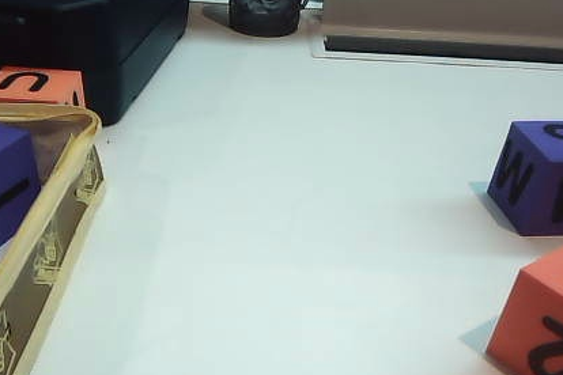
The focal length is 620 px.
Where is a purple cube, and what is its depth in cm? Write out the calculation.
Location: (559, 178)
Edge pixels: (561, 121), (561, 234)
Span in pixels = 234 - 121 = 113 px
Actual span ≈ 6.7 cm
Depth = focal length × actual span / span in pixels = 620 × 6.7 / 113 = 36.8 cm
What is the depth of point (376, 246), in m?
0.35
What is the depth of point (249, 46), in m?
0.61
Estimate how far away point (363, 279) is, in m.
0.33
